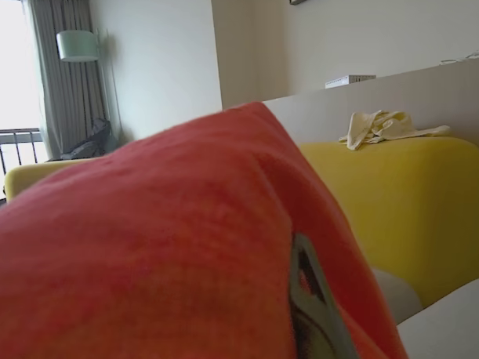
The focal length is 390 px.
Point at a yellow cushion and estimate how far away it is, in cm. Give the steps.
Location: (410, 185)
Edge pixels: (394, 141), (401, 277)
Span in pixels = sqrt((401 - 394)**2 + (277 - 141)**2) = 136 px
Physical span ~ 32.5 cm
Depth = focal length * physical span / span in pixels = 390 * 32.5 / 136 = 93.2 cm
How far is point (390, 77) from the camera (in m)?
1.18
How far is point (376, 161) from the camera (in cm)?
96.7
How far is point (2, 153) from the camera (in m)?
2.94
